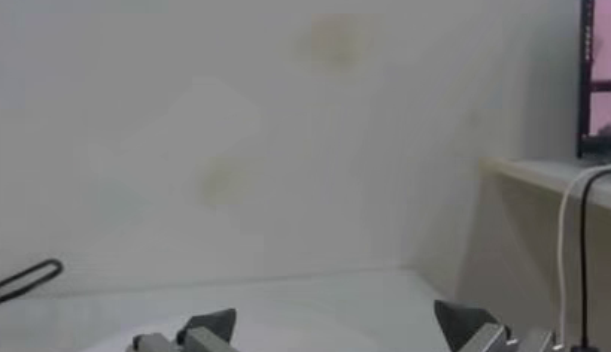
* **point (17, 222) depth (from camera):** 622 mm
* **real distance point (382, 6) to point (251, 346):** 466 mm
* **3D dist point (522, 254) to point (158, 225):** 562 mm
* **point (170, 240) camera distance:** 662 mm
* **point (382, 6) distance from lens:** 670 mm
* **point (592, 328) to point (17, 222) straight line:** 890 mm
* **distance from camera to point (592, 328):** 800 mm
